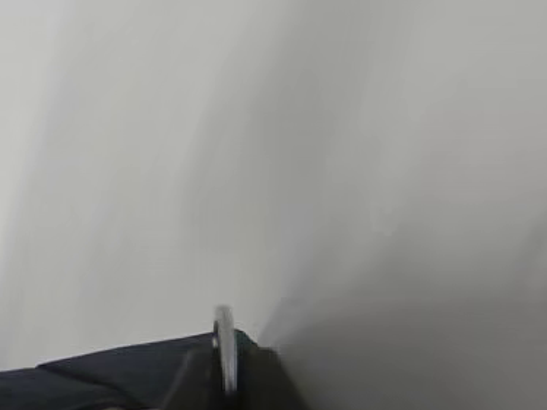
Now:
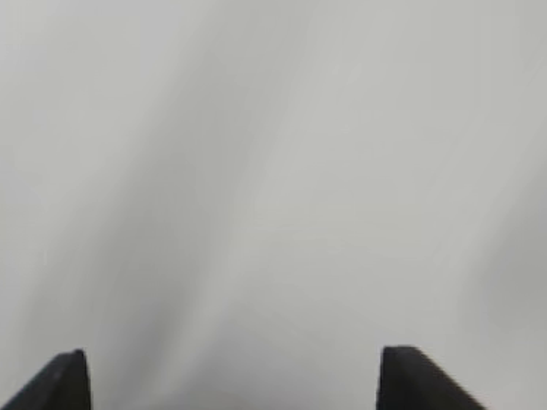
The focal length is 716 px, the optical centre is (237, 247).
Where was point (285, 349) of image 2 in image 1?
[450, 239]
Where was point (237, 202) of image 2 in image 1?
[382, 61]
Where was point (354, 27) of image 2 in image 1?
out of view
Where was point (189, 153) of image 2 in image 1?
[323, 12]
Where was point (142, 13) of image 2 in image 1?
out of view
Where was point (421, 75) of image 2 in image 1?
out of view
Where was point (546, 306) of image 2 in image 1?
out of view
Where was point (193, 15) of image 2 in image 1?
out of view
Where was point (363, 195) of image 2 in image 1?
out of view
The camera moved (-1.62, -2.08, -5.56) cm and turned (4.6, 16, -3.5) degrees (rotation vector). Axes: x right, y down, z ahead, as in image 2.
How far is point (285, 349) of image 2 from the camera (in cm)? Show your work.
Same point in image 1: (450, 239)
Lens distortion: small
Without the rotation = (450, 239) rotated by (-4.6, -16, 3.5) degrees = (243, 303)
Disparity in y = 303 - 349 = -46 px
Pixels from centre = 303 - 247 = 56 px
Depth = (focal length * move down - pixels from centre * move ahead) / disparity = (716 * (-2.08) - 56 * (-5.56)) / (-46) = (-1489.28 - (-311.36)) / (-46) = -1177.92 / (-46) = 25.6 cm
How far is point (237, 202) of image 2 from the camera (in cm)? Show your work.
Same point in image 1: (382, 61)
Lens distortion: small
Without the rotation = (382, 61) rotated by (-4.6, -16, 3.5) degrees = (188, 127)
Disparity in y = 127 - 202 = -75 px
Pixels from centre = 127 - 247 = -120 px
Depth = (focal length * move down - pixels from centre * move ahead) / disparity = (716 * (-2.08) - (-120) * (-5.56)) / (-75) = (-1489.28 - 667.2) / (-75) = -2156.48 / (-75) = 28.8 cm
